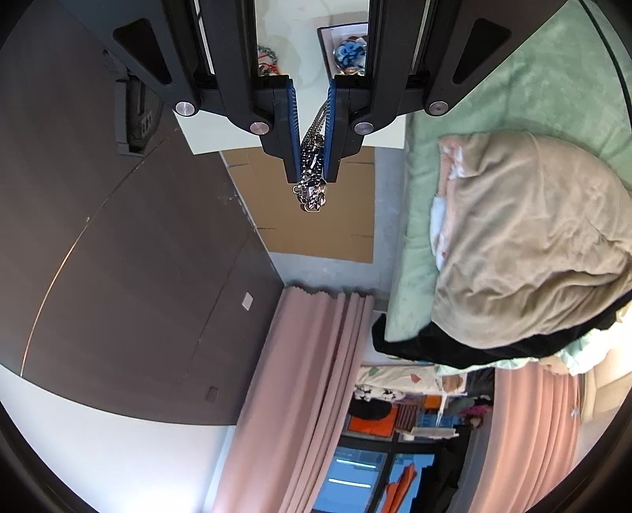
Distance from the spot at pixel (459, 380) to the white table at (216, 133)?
I'd say 1.796 metres.

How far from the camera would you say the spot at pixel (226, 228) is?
Somewhere near 1.163 metres.

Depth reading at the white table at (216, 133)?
0.431 metres, roughly.

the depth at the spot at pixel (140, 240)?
It's roughly 0.679 metres from the lens.

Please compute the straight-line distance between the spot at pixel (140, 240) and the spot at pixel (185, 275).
roughly 0.284 metres

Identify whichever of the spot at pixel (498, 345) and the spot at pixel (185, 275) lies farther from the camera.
the spot at pixel (185, 275)

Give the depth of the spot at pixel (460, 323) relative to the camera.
About 0.518 metres.

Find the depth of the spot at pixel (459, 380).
Approximately 1.187 metres.

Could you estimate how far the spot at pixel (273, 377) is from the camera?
Close to 1.371 metres.

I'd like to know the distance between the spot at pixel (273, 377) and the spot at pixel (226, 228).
About 0.985 metres, straight-line.

